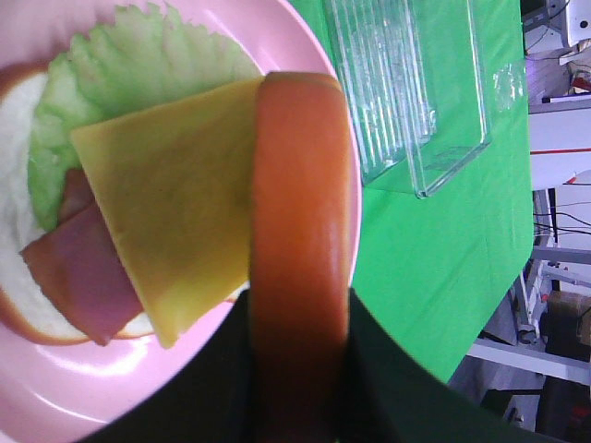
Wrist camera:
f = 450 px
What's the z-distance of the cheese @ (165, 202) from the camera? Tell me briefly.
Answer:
From the viewpoint of this photo, the cheese @ (165, 202) is 0.137 m away.
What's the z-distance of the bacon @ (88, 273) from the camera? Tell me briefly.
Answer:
From the viewpoint of this photo, the bacon @ (88, 273) is 0.145 m away.
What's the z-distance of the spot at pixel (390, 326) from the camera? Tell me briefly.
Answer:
From the viewpoint of this photo, the spot at pixel (390, 326) is 0.362 m away.
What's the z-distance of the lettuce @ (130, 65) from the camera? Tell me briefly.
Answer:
From the viewpoint of this photo, the lettuce @ (130, 65) is 0.163 m away.
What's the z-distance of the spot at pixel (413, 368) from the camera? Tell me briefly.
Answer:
From the viewpoint of this photo, the spot at pixel (413, 368) is 0.080 m away.
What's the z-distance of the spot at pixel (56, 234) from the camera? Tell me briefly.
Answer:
From the viewpoint of this photo, the spot at pixel (56, 234) is 0.139 m away.
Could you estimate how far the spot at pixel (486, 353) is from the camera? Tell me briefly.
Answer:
The camera sees the spot at pixel (486, 353) at a depth of 1.830 m.
